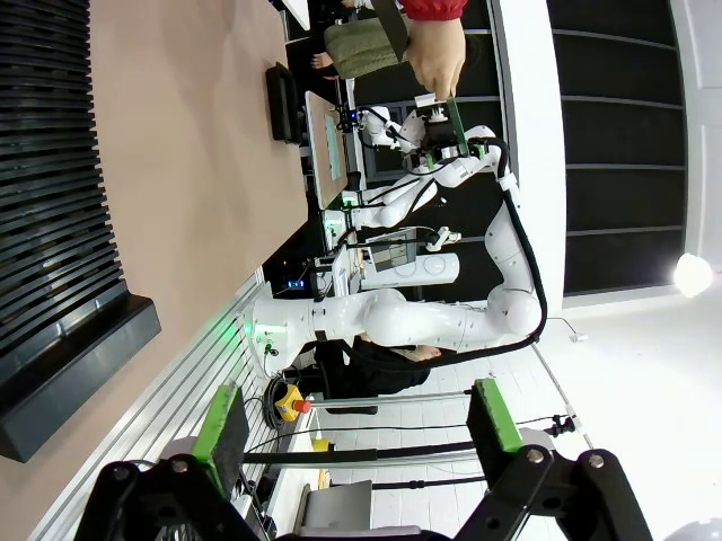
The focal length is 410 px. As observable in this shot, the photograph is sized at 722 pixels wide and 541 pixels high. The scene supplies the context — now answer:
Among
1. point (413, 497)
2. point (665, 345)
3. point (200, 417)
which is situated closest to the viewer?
point (200, 417)

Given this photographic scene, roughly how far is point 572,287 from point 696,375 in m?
2.174

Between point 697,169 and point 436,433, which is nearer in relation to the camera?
point 436,433

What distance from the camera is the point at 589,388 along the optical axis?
136.09 inches

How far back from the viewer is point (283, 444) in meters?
1.052

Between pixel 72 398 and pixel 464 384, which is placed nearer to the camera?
pixel 72 398

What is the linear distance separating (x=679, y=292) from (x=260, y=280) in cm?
622.7

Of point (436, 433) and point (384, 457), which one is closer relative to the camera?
point (384, 457)

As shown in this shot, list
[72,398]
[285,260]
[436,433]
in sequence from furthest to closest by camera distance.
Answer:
[436,433] > [285,260] > [72,398]

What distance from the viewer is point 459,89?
4.376 m

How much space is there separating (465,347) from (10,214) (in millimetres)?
947

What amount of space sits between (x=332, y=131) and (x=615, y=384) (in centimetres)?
347.9

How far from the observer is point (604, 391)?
335.2cm

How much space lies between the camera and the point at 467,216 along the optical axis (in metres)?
4.854

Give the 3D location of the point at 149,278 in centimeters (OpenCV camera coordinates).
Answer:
(-21.3, 0.2, 37.6)

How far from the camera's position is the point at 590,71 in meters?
4.029

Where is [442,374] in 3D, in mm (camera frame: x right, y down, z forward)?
(867, 1030, 4155)

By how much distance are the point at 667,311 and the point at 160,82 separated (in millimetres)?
5935

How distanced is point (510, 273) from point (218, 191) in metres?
0.713

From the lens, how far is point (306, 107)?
1755 mm

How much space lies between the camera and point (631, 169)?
440.4cm

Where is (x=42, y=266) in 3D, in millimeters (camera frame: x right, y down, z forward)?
(-207, -7, 209)

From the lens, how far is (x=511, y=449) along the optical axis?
0.334 ft
